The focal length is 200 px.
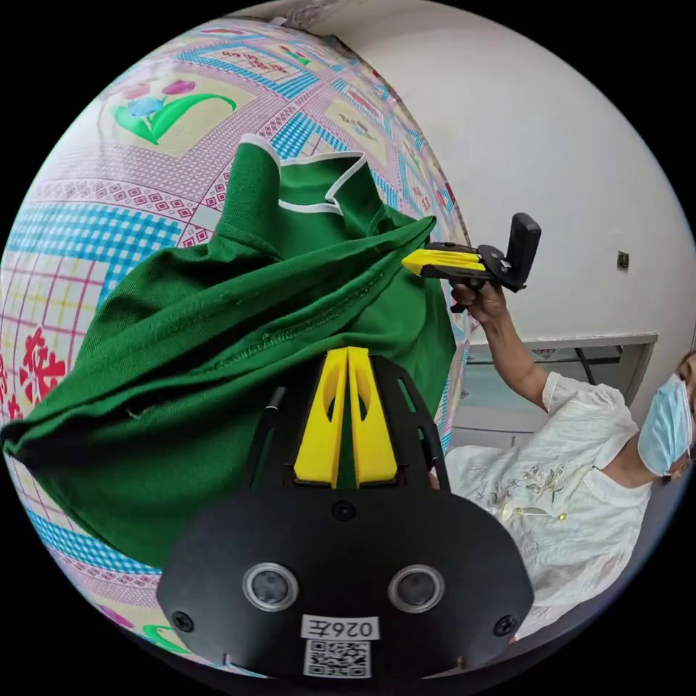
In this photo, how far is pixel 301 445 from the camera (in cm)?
7.1

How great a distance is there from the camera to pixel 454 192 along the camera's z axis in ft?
2.908

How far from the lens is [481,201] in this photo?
83.3 centimetres

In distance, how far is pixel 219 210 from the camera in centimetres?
12.5

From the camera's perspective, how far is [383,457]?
0.068m

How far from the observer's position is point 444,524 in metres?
0.041

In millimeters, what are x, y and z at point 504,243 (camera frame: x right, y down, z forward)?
(920, -670, 916)

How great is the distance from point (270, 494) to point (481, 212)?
143.8cm

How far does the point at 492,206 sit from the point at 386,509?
142.1cm

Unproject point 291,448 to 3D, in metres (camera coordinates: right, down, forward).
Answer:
(-0.022, 0.035, 0.069)

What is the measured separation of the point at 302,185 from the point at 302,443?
0.832 ft

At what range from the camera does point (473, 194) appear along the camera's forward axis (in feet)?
2.729

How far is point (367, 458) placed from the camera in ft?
0.220

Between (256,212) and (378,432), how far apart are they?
0.522 feet

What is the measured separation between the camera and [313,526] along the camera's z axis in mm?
42

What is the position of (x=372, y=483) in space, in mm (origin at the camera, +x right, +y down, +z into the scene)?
(7, 44, 62)

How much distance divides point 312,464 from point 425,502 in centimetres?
4.0
